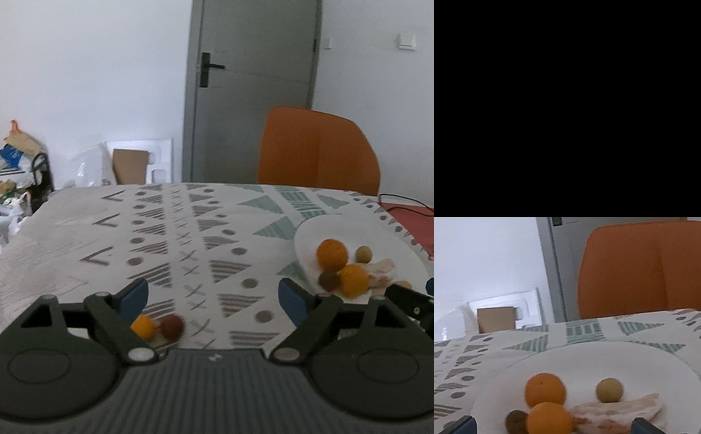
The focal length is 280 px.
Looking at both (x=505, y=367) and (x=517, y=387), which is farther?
(x=505, y=367)

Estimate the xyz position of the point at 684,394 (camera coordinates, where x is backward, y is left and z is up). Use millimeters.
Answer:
(-229, -102, -58)

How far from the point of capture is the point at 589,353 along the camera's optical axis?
1.048 ft

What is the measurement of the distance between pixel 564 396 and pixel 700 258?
62.0 cm

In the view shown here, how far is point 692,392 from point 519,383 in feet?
0.563

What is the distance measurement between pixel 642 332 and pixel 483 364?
0.239 metres

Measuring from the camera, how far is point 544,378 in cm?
26.7

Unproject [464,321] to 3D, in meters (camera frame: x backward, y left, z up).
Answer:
(-1.620, 0.607, 0.030)

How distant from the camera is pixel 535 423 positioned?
22.1cm

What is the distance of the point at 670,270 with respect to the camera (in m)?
0.730

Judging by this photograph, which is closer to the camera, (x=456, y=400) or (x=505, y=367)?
(x=456, y=400)

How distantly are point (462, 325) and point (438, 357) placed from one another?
4.002 ft

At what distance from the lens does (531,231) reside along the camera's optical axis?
159.7cm

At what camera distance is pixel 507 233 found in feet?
5.250

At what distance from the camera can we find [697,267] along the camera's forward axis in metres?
0.703

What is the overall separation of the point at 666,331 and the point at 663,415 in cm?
20.6

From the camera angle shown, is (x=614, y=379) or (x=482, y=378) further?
(x=482, y=378)

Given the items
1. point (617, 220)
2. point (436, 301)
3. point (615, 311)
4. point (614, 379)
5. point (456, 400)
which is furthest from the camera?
point (436, 301)

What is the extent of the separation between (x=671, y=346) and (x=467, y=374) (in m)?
0.283

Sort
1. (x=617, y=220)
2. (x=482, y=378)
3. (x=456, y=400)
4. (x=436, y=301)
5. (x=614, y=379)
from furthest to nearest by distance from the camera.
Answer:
(x=436, y=301) → (x=617, y=220) → (x=482, y=378) → (x=456, y=400) → (x=614, y=379)

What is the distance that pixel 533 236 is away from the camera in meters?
1.607

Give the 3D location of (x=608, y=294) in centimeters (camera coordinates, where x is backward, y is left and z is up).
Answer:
(-68.9, -9.9, 7.6)

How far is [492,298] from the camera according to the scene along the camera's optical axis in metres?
1.725
